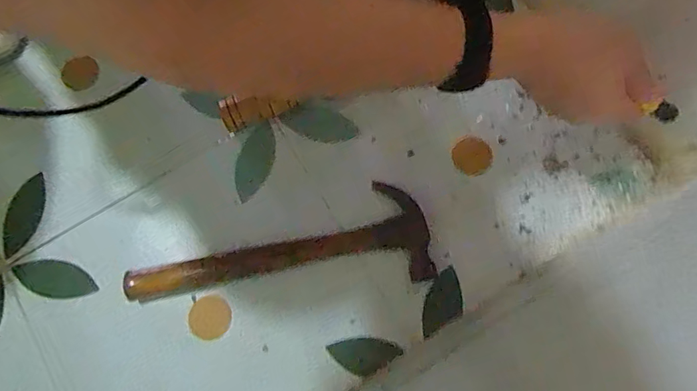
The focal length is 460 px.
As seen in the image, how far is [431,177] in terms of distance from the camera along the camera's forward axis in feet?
1.52

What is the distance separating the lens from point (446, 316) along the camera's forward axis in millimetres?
430

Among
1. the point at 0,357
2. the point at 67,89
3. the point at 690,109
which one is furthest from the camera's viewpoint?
the point at 67,89

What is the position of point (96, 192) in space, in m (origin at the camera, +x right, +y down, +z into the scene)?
(-0.263, -0.003, 0.491)

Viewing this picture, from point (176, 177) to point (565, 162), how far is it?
0.39 meters

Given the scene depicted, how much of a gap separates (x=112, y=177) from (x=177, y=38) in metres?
0.17

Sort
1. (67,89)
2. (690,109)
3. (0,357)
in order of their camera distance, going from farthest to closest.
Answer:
(67,89), (0,357), (690,109)

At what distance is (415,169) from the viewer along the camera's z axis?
46.6 cm

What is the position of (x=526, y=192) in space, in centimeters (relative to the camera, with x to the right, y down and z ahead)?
(17.6, -0.3, 45.4)

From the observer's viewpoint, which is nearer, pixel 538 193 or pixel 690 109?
pixel 690 109

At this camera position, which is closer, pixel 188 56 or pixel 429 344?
pixel 429 344

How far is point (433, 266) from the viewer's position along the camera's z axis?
0.44 m

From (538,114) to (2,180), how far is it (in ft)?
1.86

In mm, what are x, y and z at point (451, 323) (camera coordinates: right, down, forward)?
(96, 119, 428)

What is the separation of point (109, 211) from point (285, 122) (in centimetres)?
21.2

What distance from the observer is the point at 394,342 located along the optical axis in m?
0.42

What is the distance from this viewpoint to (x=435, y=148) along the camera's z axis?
47.0cm

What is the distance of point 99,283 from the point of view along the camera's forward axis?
45.3 cm

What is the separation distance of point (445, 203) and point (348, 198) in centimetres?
9.6

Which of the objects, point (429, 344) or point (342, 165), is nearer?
point (429, 344)

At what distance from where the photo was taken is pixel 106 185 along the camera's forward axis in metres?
0.50

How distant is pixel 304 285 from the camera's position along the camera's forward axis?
45.3cm

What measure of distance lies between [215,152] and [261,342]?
0.20 meters
